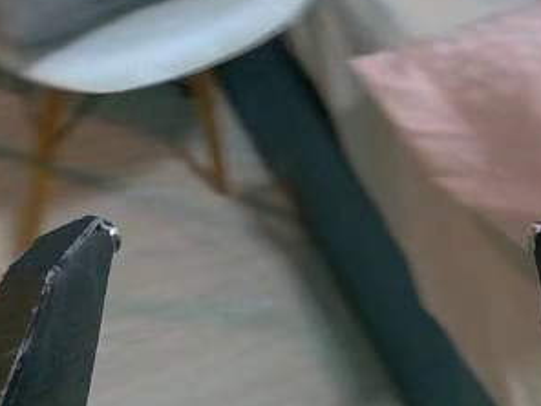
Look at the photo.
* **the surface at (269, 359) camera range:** 103.4 centimetres.
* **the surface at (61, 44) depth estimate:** 72.8 centimetres.
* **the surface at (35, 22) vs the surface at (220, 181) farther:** The surface at (220, 181).
